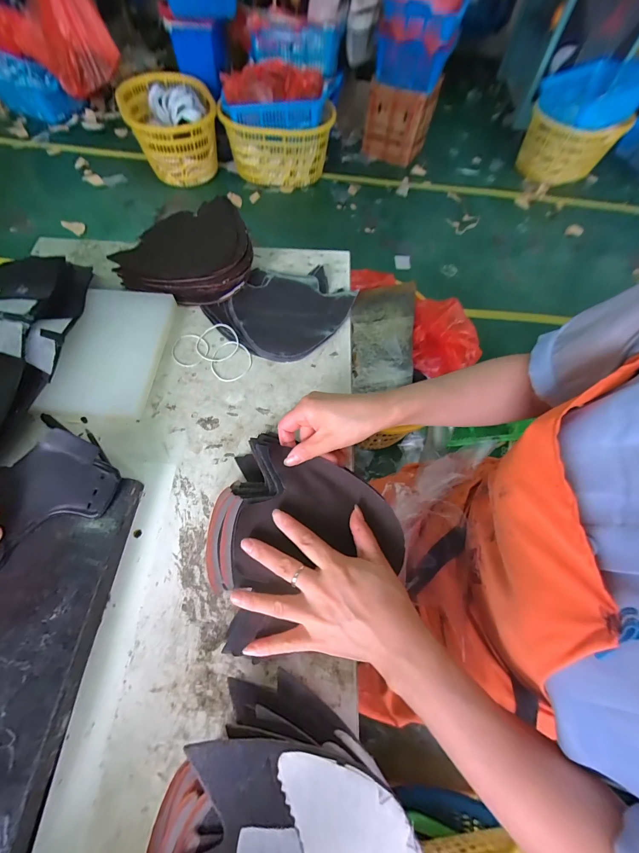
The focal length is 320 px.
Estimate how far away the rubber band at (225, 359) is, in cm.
45.9
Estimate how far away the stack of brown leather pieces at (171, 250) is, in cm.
51.1
